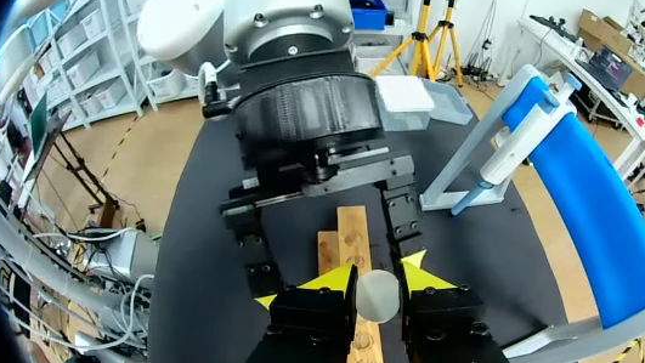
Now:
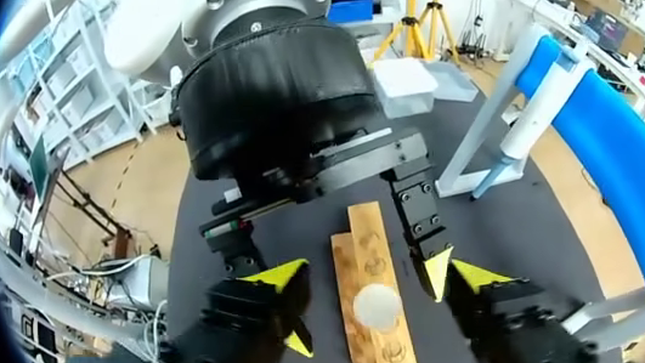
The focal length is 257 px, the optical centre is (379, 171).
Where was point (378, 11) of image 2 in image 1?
[390, 22]
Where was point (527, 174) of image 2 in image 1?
[508, 199]
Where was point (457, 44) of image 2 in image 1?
[462, 64]
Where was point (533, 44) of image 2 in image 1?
[523, 83]
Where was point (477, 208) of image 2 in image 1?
[455, 224]
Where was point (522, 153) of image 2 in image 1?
[500, 180]
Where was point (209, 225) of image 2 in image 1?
[228, 205]
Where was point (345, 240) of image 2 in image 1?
[331, 237]
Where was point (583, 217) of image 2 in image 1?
[563, 248]
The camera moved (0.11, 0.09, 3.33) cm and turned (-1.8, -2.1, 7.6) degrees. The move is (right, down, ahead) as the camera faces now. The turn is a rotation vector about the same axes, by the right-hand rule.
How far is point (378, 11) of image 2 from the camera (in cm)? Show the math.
Match in image 1: (390, 22)
Lens distortion: too large to triangulate
Depth ≈ 155.4 cm
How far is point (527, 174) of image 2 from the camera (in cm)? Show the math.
Match in image 1: (508, 199)
Lens distortion: too large to triangulate
Depth ≈ 41.5 cm
